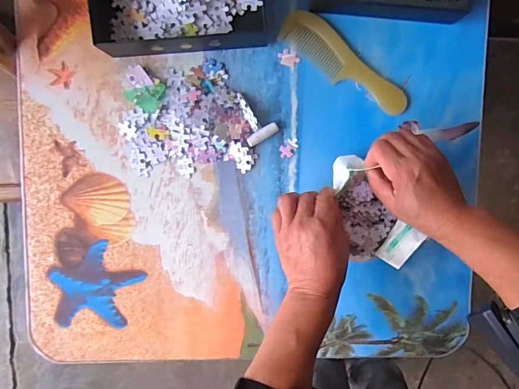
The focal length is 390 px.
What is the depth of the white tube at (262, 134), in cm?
48.7
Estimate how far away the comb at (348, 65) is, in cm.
49.4
